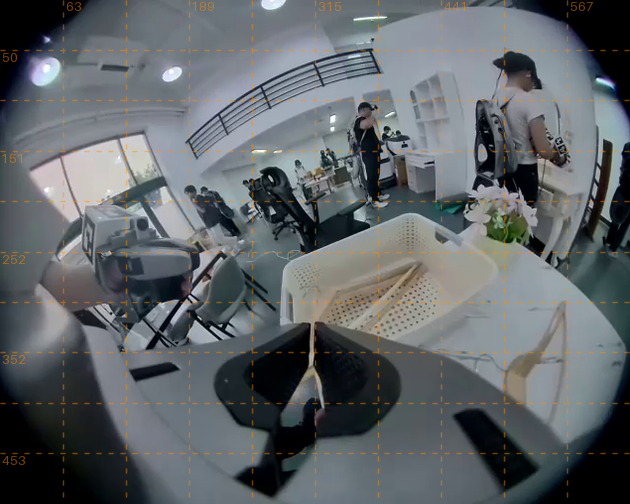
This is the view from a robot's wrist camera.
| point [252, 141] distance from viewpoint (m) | 3.6 |
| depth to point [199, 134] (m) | 3.3 |
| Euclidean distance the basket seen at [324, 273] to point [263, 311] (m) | 1.4 |
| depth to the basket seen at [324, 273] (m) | 0.4 |
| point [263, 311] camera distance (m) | 1.5 |
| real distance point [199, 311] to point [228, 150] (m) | 4.9 |
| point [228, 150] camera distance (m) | 3.6 |
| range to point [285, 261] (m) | 2.1 |
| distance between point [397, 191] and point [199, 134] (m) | 5.9 |
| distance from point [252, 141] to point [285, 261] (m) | 4.0 |
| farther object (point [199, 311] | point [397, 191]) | point [397, 191] |
